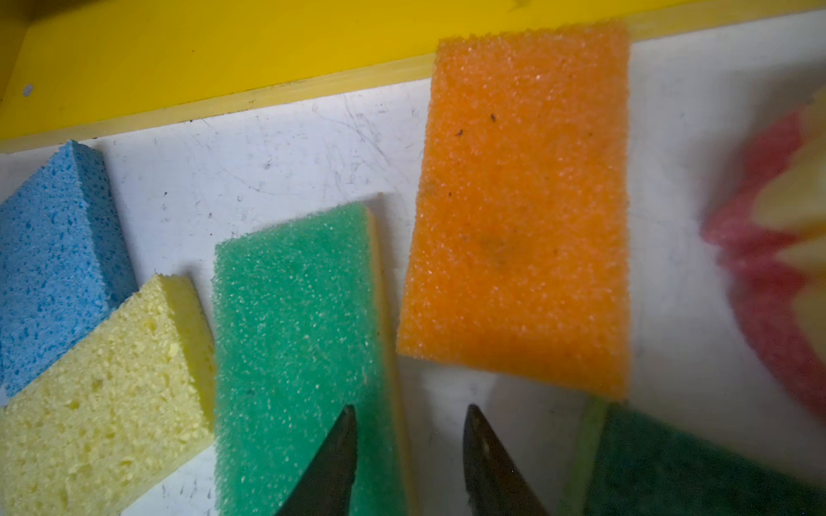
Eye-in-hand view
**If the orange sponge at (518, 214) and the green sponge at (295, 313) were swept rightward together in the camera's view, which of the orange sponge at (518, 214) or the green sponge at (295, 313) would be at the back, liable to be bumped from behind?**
The green sponge

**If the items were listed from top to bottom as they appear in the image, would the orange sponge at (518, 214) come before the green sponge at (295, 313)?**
Yes

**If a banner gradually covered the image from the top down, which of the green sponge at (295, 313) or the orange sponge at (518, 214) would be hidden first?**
The orange sponge

